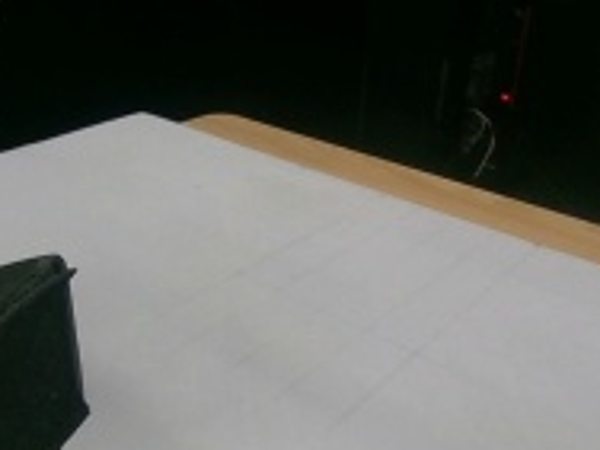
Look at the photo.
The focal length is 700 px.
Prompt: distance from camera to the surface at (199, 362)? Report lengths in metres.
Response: 0.332 m

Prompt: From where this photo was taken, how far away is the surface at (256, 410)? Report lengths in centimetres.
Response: 30.1 cm

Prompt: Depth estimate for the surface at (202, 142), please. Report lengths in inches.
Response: 23.9 in

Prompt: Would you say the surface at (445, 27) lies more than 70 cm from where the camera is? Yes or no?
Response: yes

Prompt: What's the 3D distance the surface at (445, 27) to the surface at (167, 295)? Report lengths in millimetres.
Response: 1407 mm

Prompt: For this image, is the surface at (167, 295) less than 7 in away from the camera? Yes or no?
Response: no

